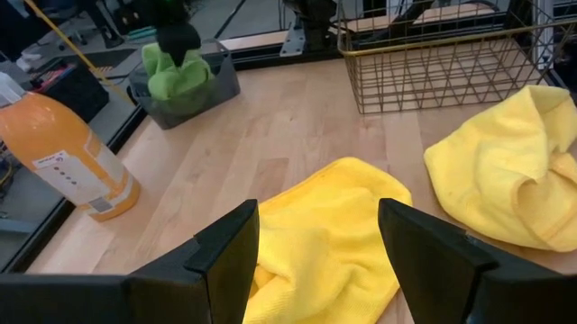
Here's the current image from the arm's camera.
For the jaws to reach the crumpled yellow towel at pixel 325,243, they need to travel 25 millimeters to the right, 124 millimeters down and 160 millimeters forward.
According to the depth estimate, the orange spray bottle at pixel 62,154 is 354 millimeters from the camera.
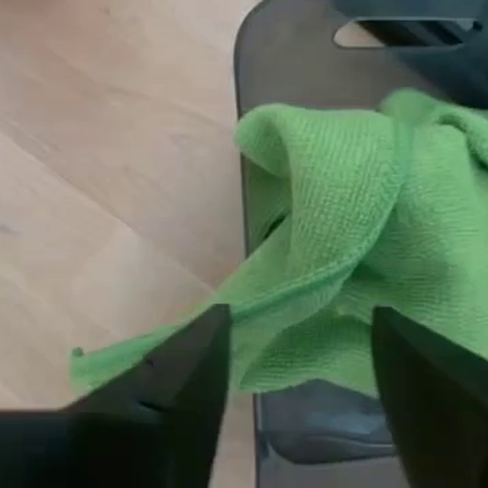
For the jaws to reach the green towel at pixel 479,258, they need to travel 60 millimeters to the right, 1 millimeter up and 38 millimeters forward.
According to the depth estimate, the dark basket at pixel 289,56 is 224 millimeters from the camera.
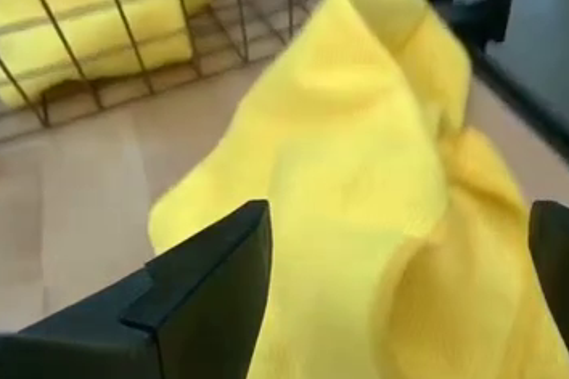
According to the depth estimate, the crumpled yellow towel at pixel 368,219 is 153 millimeters from the camera.
